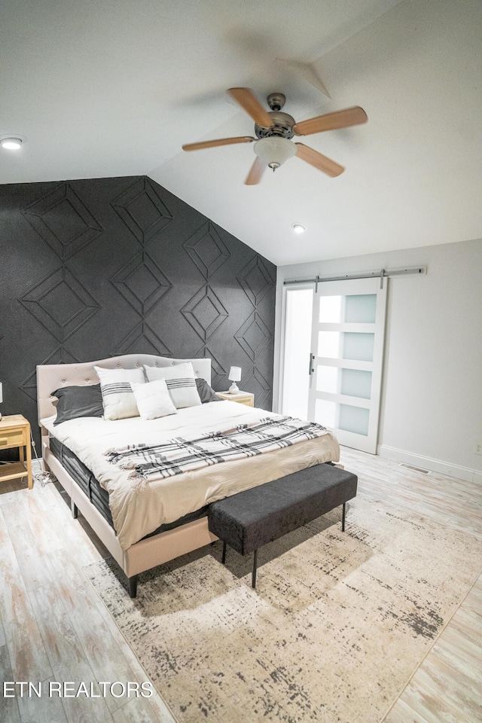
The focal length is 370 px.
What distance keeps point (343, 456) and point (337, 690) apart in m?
2.94

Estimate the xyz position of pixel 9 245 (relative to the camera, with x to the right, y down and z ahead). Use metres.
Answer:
(-2.06, -1.03, 3.29)

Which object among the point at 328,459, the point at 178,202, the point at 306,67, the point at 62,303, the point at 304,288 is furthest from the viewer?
the point at 304,288

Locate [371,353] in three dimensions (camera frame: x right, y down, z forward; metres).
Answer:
(1.55, -0.09, 4.39)

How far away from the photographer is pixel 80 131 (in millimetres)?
2463

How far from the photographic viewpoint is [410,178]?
3.03 m

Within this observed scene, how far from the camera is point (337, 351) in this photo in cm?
479

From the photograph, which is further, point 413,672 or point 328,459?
point 328,459

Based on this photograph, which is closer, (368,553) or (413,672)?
(413,672)

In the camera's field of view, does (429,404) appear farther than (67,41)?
Yes

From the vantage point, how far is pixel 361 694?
149 centimetres

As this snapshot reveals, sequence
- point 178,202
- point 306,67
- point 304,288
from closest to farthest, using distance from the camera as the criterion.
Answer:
point 306,67, point 178,202, point 304,288

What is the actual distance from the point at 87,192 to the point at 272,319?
9.72ft

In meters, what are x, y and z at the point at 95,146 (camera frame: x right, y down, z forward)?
(-1.11, -1.64, 2.82)

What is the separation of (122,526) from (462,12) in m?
3.04

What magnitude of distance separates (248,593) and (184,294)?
3.35 m

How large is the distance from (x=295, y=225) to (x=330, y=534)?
3238 millimetres

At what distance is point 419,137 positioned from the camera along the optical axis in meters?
2.58

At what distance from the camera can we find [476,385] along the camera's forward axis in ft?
11.6

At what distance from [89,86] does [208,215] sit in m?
2.71

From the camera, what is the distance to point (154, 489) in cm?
201

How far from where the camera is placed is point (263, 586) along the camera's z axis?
2092 millimetres

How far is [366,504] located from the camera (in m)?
3.12
